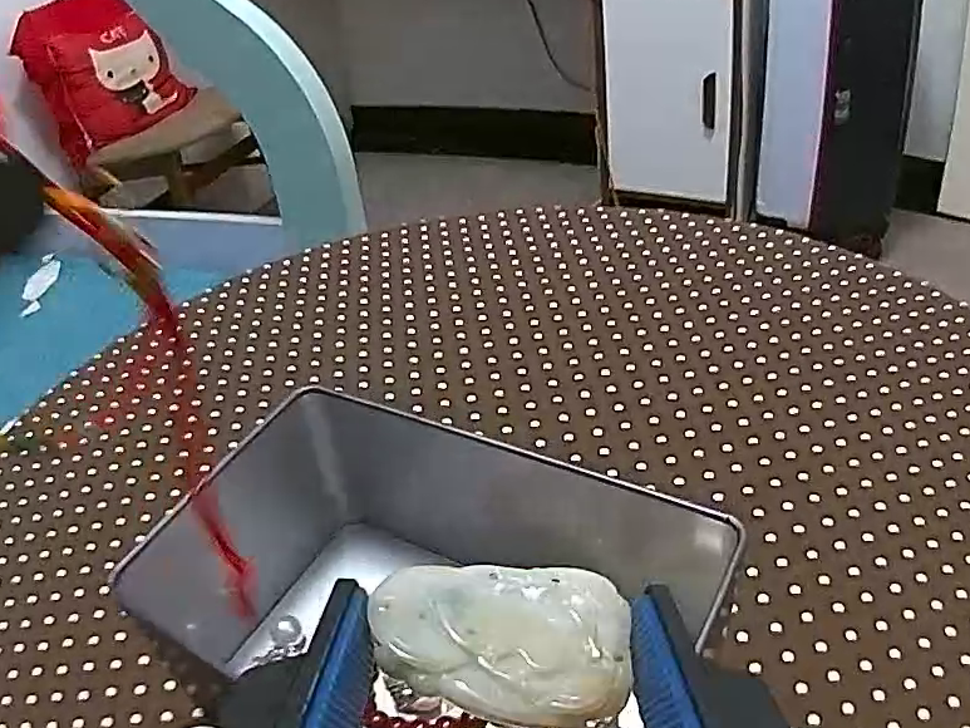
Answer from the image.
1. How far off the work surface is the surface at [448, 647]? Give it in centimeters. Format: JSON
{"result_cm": 11.1}
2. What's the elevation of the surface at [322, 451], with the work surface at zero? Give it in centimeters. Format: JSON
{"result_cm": 4.3}
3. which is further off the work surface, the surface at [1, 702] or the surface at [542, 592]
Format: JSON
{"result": "surface at [542, 592]"}
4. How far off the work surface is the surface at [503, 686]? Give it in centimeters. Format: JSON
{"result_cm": 10.8}
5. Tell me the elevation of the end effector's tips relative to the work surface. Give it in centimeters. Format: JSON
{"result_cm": 10.0}
